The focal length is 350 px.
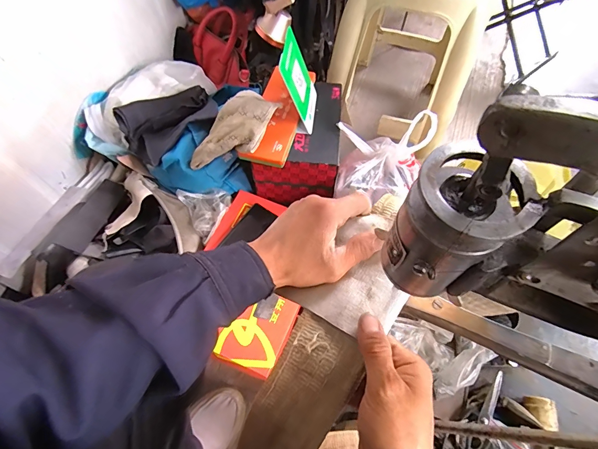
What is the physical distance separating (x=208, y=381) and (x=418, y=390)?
505mm

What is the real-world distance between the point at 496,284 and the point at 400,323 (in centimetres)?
41.0

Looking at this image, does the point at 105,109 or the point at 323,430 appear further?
the point at 105,109

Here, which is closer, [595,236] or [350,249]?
[595,236]

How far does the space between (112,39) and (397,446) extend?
0.809 meters

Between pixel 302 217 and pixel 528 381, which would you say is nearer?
pixel 302 217

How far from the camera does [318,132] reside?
0.647 metres

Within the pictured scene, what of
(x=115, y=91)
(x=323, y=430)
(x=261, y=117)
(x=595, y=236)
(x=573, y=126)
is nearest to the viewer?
(x=573, y=126)

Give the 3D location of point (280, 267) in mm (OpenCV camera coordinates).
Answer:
(-18, 40, 326)

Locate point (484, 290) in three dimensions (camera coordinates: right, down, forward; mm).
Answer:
(122, 44, 228)

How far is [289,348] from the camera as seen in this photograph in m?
0.307

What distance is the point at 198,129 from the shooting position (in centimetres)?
63.9

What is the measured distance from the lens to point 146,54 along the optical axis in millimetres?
764

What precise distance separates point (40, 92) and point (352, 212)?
0.587 metres

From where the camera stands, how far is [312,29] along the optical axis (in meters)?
0.747

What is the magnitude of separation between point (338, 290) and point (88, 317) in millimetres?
207

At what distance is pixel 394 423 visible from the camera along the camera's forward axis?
24.0 cm

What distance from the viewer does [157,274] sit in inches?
11.58

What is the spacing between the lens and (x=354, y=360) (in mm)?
297

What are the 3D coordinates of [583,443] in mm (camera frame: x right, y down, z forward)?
(298, 230, 363)

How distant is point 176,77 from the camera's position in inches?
27.63

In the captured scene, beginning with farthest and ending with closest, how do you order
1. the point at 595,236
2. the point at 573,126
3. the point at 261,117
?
the point at 261,117 → the point at 595,236 → the point at 573,126

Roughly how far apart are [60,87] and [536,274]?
755mm
